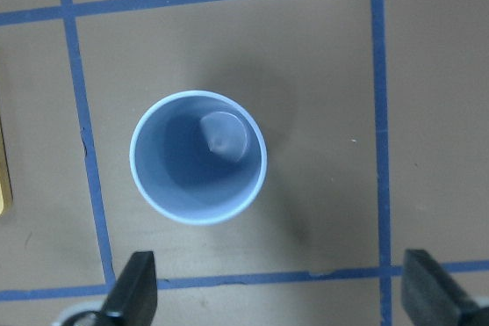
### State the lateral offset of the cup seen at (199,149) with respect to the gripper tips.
2.2in left

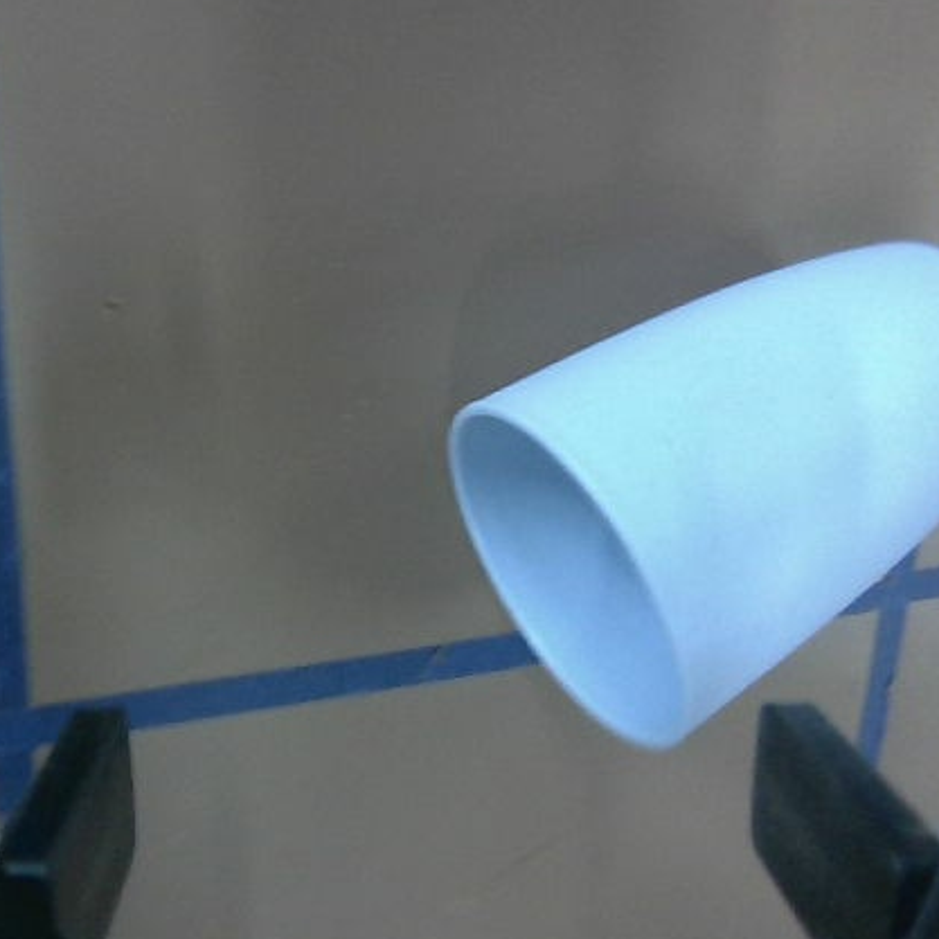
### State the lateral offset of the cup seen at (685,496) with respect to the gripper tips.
1.7in right

